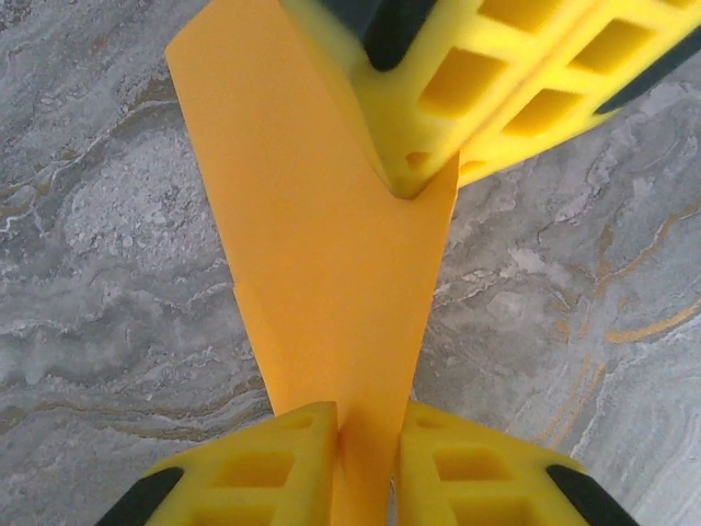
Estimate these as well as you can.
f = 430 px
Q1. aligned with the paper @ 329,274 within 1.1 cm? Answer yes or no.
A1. No.

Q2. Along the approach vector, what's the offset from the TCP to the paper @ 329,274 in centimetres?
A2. Around 3.2 cm.

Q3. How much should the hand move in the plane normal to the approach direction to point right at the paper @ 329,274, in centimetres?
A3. 0.9 cm left and 2.0 cm up.

